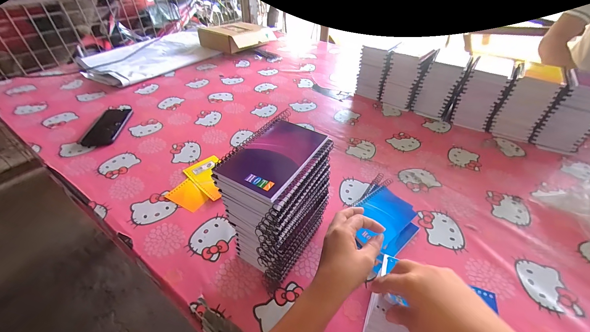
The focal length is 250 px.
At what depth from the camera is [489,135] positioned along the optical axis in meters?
0.702

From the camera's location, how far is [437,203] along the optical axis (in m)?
0.509

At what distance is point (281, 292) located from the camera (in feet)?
1.217

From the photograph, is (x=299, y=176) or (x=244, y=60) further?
(x=244, y=60)

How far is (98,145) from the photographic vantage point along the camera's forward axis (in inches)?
24.39

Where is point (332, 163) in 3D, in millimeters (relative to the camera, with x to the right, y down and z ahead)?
(88, -5, 592)

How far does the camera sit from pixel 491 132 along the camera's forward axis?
27.77 inches

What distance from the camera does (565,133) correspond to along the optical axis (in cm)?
62.4

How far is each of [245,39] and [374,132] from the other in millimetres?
734

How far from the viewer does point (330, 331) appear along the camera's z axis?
339 millimetres

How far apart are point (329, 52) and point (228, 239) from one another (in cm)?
108.3

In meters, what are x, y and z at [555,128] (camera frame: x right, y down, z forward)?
(0.653, -0.095, 0.628)

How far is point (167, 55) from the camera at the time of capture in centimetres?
107.4

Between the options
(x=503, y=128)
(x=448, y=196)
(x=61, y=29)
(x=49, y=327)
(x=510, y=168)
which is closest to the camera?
(x=448, y=196)

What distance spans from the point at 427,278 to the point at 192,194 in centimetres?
43.4

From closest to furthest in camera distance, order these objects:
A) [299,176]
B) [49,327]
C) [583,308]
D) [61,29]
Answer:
[299,176] → [583,308] → [61,29] → [49,327]

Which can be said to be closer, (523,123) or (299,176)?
(299,176)

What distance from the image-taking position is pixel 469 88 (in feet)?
2.205

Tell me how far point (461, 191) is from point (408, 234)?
19.2 centimetres

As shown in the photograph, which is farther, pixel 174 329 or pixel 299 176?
pixel 174 329

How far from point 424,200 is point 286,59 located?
0.873 m

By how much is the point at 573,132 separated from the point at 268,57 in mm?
1014

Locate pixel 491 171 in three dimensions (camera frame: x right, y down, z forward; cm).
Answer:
(46.1, 1.3, 58.8)
